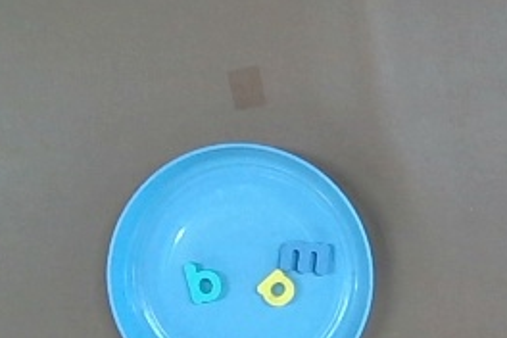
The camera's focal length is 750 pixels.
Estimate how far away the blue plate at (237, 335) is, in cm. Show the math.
Actual size ≈ 19.8 cm
Edge pixels: (108, 276), (373, 276)
Apparent size = 373 - 108 = 265 px
Distance = focal length · actual size / apparent size = 750 · 19.8 / 265 = 56.0 cm
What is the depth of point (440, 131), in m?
0.565
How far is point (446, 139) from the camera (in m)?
0.565
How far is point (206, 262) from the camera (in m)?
0.570
